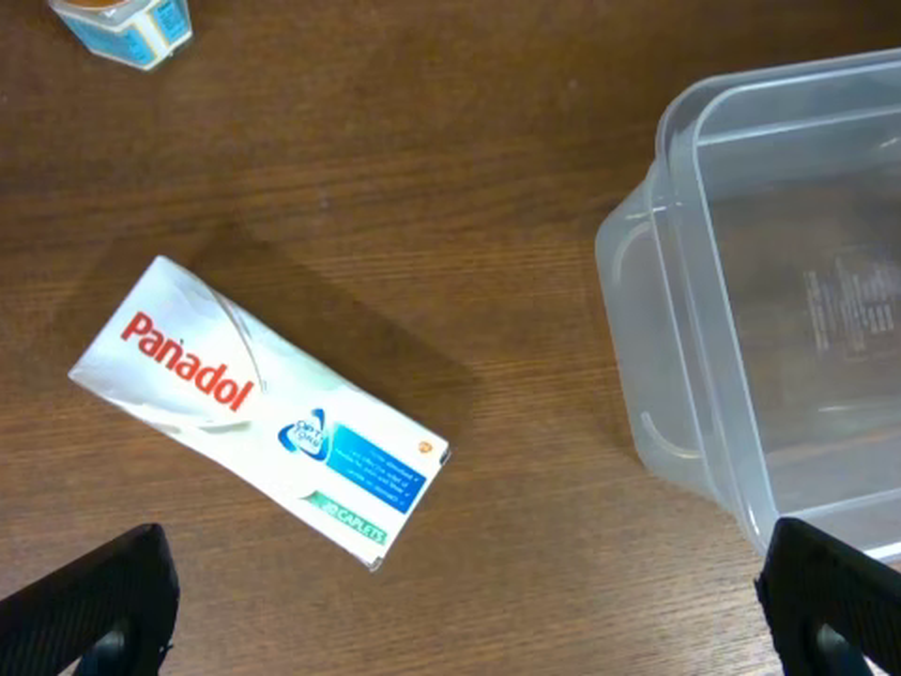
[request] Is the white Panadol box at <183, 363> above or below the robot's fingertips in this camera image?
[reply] above
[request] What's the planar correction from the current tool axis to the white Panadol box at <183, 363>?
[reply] left: 9.6 centimetres and down: 2.3 centimetres
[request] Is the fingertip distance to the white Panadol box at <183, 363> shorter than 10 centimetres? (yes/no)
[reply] no
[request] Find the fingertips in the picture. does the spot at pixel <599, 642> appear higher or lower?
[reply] lower
